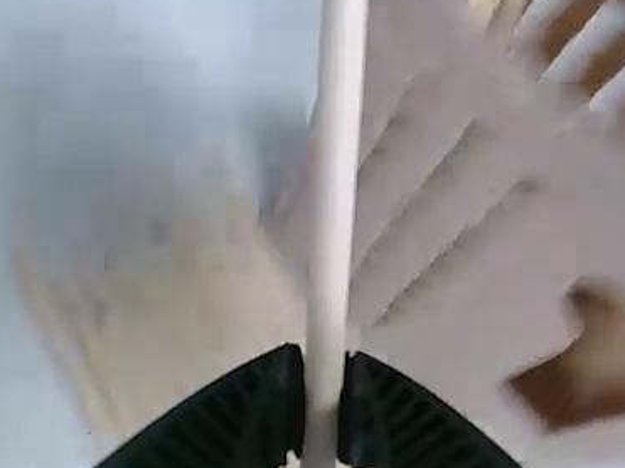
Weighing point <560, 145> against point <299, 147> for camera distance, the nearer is point <560, 145>.
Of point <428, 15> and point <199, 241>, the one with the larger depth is point <199, 241>.
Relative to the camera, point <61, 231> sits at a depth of 27.3 centimeters.
